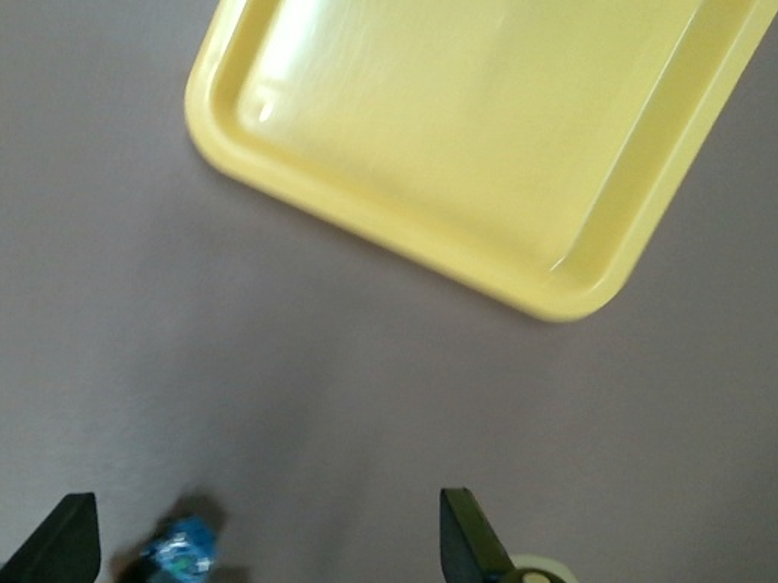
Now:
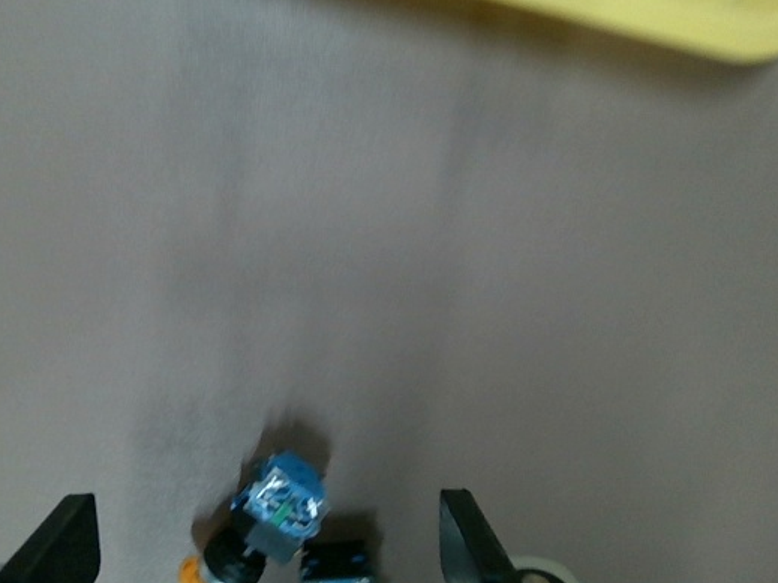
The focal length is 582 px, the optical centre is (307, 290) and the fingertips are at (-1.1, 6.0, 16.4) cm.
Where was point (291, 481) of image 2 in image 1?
[192, 543]
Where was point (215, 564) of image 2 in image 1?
out of view
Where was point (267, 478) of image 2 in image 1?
[174, 538]
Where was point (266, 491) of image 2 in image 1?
[170, 548]
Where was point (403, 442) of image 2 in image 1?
[283, 524]
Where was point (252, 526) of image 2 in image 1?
[155, 572]
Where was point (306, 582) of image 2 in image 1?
out of view
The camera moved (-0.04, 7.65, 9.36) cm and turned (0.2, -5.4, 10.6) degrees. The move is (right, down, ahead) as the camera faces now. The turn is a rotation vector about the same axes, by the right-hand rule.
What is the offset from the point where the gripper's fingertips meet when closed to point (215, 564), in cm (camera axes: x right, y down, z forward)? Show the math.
Same point in image 1: out of view, so can't triangulate
Depth by eye: about 26.5 cm
Right of the camera: about -4.3 cm
Down from the camera: about 12.6 cm
Offset = (right, down, depth) - fingertips = (-4.3, 12.6, 26.5) - (-1.1, 6.0, 16.4) = (-3.2, 6.6, 10.1) cm
Between the fingers? no
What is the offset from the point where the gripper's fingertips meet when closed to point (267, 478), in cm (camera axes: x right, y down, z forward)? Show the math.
Same point in image 1: (174, 538)
Lens distortion: small
Corrected for the turn = (174, 538) rotated by (-0.2, 5.4, -10.6) degrees = (277, 552)
Parallax in y = 552 - 478 = 74 px
Pixels from centre = 552 - 290 = 262 px
Depth = (focal length * move down - pixels from centre * move ahead) / parallax = (582 * 7.65 - 262 * 9.36) / 74 = (4452.3 - 2452.32) / 74 = 1999.98 / 74 = 27.0 cm
Right of the camera = (x - centre x) * depth / focal length = (267 - 307) * 27.0 / 582 = -1.9 cm
Down from the camera = (y - centre y) * depth / focal length = (478 - 290) * 27.0 / 582 = 8.7 cm
Offset = (right, down, depth) - fingertips = (-1.9, 8.7, 27.0) - (-1.1, 6.0, 16.4) = (-0.8, 2.7, 10.6) cm
Between the fingers? no
